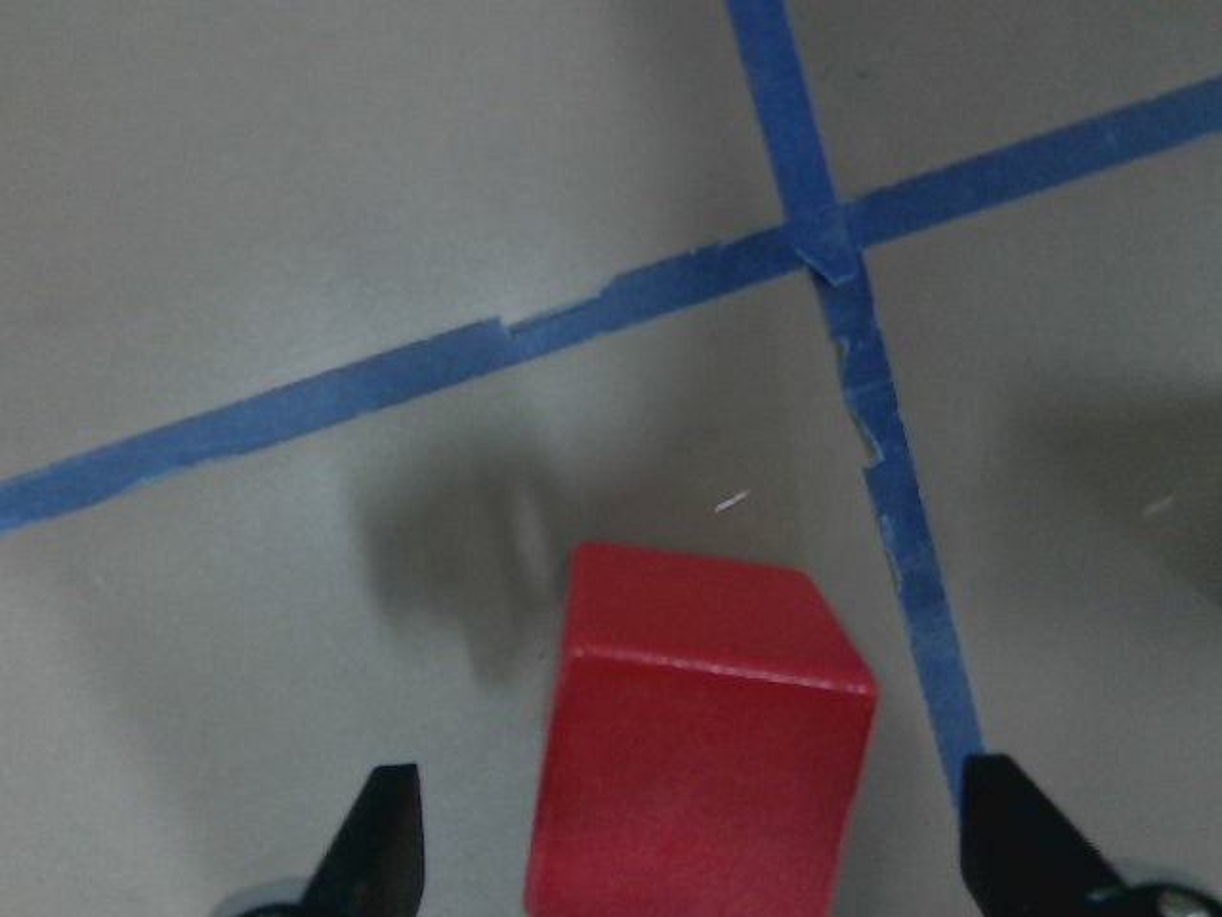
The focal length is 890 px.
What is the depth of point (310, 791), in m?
0.190
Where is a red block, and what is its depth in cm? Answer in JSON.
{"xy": [699, 746], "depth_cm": 13.5}
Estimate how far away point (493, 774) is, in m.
0.191
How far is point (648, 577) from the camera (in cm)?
16.4
